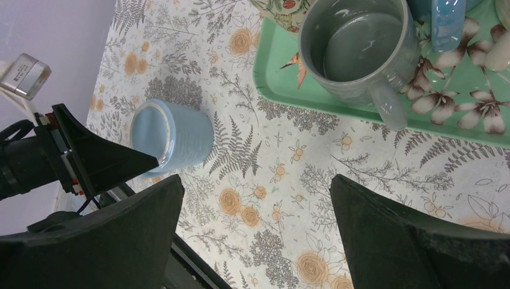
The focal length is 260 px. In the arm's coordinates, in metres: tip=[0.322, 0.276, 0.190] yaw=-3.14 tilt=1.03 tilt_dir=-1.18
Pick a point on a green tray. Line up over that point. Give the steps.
Green tray: pixel (275, 79)
Where the gripper would land: (342, 168)
Gap right in the image ≈ -0.085 m
Gap up in the image ≈ 0.117 m
Image right, in the arm's axes = (cos(yaw), sin(yaw)) = (cos(-3.14), sin(-3.14)) = (-1.000, -0.002)
Image up, in the arm's axes = (-sin(yaw), cos(yaw)) = (0.002, -1.000)
Move = gap right * image right + gap up * image up = -0.085 * (-1.000, -0.002) + 0.117 * (0.002, -1.000) = (0.085, -0.117) m
Goal = tip + move = (0.322, 0.276) + (0.085, -0.117) = (0.407, 0.159) m
Length of the move = sqrt(0.085^2 + (-0.117)^2) = 0.145 m
Lined up before moving (within 0.02 m)? 0.145 >= 0.02, so no
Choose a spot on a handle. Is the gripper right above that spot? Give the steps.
Handle: pixel (445, 44)
Where the gripper would land: (342, 168)
Gap right in the image ≈ 0.098 m
Gap up in the image ≈ 0.101 m
Image right, in the arm's axes = (cos(yaw), sin(yaw)) = (cos(-3.14), sin(-3.14)) = (-1.000, -0.002)
Image up, in the arm's axes = (-sin(yaw), cos(yaw)) = (0.002, -1.000)
Move = gap right * image right + gap up * image up = 0.098 * (-1.000, -0.002) + 0.101 * (0.002, -1.000) = (-0.098, -0.101) m
Goal = tip + move = (0.322, 0.276) + (-0.098, -0.101) = (0.224, 0.175) m
Length of the move = sqrt((-0.098)^2 + (-0.101)^2) = 0.141 m
Lined up (within 0.02 m)? 0.141 >= 0.02, so no
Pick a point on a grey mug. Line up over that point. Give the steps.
Grey mug: pixel (340, 21)
Where the gripper would land: (342, 168)
Gap right in the image ≈ 0.009 m
Gap up in the image ≈ 0.160 m
Image right, in the arm's axes = (cos(yaw), sin(yaw)) = (cos(-3.14), sin(-3.14)) = (-1.000, -0.002)
Image up, in the arm's axes = (-sin(yaw), cos(yaw)) = (0.002, -1.000)
Move = gap right * image right + gap up * image up = 0.009 * (-1.000, -0.002) + 0.160 * (0.002, -1.000) = (-0.009, -0.160) m
Goal = tip + move = (0.322, 0.276) + (-0.009, -0.160) = (0.313, 0.116) m
Length of the move = sqrt((-0.009)^2 + (-0.160)^2) = 0.160 m
Lined up before moving (within 0.02 m)? 0.160 >= 0.02, so no
